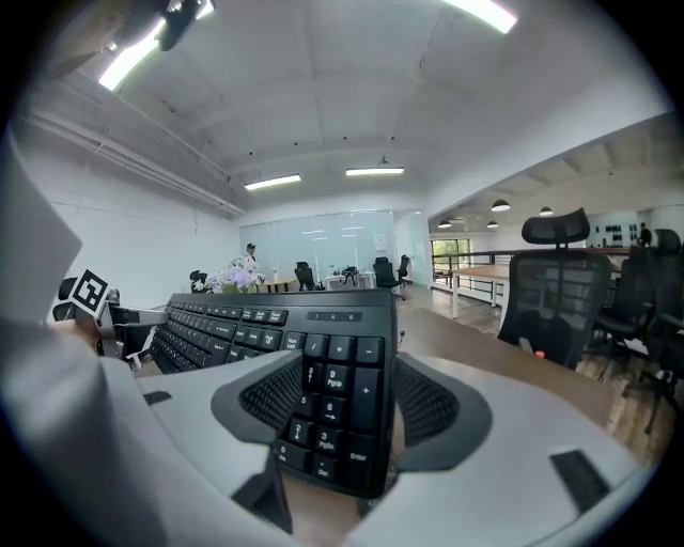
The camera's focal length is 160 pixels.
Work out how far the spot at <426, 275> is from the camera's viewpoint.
approximately 431.2 centimetres
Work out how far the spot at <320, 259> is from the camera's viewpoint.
approximately 413.6 centimetres
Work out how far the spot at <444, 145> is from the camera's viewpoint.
approximately 273.7 centimetres
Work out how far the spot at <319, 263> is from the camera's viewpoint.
approximately 414.0 centimetres
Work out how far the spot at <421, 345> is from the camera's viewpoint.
approximately 44.0 centimetres
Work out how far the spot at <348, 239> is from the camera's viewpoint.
approximately 413.1 centimetres
